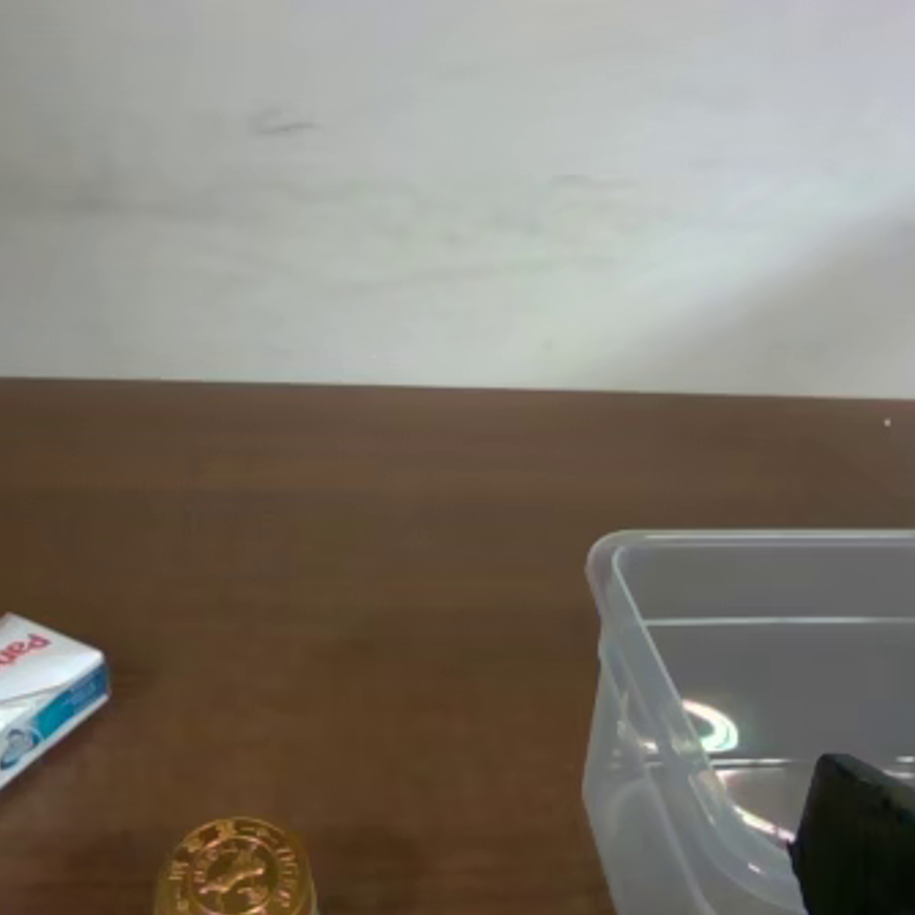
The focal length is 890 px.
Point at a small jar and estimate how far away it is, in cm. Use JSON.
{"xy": [233, 905], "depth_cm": 21.9}
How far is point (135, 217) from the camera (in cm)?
58.8
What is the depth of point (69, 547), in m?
0.448
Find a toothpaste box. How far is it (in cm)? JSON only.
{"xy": [9, 695], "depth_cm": 31.1}
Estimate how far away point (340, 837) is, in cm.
29.9
